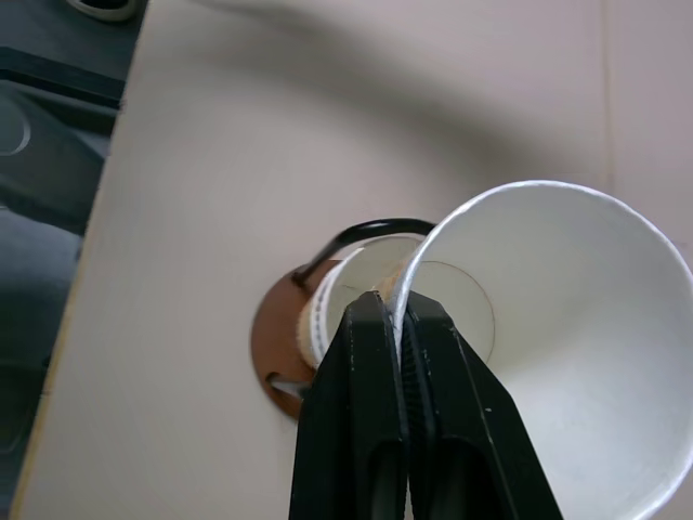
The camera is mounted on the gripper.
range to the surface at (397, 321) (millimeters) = 77
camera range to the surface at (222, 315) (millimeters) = 271
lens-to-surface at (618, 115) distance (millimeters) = 413
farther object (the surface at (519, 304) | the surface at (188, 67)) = surface at (188, 67)
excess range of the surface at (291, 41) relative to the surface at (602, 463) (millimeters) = 230
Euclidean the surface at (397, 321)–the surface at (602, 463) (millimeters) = 64
